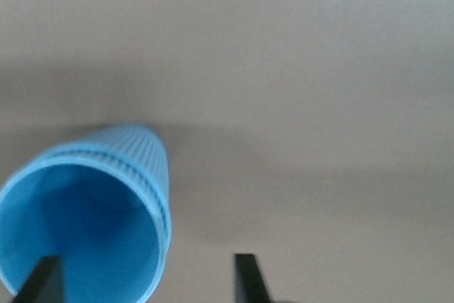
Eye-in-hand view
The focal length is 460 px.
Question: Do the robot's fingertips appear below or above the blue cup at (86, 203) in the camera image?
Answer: Below

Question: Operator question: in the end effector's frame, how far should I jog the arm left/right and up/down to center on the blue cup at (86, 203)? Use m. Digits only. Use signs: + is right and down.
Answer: (-0.050, 0.023)

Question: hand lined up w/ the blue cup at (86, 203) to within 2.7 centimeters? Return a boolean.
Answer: False

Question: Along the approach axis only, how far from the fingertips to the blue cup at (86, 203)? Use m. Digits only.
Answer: 0.148

